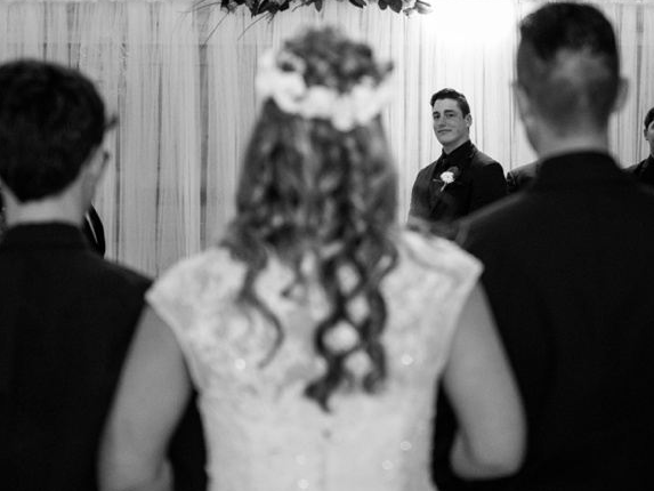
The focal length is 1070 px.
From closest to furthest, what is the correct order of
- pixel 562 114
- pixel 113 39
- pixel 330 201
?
pixel 330 201 < pixel 562 114 < pixel 113 39

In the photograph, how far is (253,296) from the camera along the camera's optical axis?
1.59 metres

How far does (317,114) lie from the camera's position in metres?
1.59

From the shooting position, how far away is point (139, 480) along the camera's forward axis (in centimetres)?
174

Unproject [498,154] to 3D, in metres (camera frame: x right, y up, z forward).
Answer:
(1.24, 0.66, 7.73)

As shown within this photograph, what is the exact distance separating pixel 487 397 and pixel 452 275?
8.0 inches

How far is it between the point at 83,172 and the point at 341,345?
57 centimetres

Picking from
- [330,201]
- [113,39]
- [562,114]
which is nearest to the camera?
[330,201]

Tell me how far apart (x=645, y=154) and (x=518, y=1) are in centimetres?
143

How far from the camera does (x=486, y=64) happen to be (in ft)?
25.2

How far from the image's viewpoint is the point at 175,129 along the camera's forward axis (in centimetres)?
768

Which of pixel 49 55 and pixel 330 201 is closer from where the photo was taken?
pixel 330 201

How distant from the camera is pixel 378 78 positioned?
166cm

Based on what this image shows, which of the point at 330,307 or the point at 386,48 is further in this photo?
the point at 386,48

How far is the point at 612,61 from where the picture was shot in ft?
6.30

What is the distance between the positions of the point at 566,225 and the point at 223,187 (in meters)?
6.05

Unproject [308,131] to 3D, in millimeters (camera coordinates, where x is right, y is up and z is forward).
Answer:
(-27, 169, 1584)

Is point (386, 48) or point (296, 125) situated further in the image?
point (386, 48)

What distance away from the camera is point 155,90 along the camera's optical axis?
7664mm

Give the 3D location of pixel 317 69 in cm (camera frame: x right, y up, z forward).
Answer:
(-1, 27, 164)

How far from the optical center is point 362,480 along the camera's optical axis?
5.68 ft

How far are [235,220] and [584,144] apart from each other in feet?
2.21

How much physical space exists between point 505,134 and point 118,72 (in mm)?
2819
